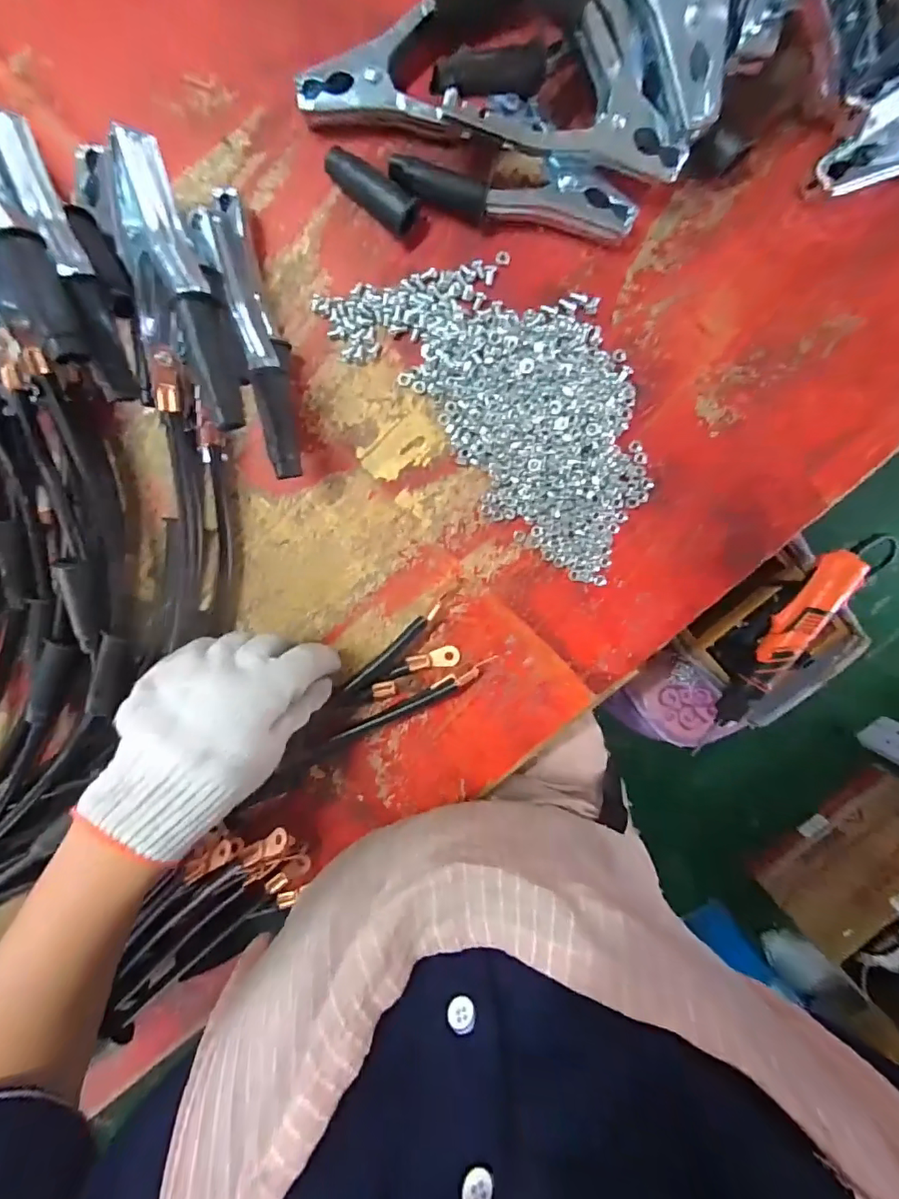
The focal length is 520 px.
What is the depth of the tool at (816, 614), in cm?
58.8
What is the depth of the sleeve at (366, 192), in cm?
31.1
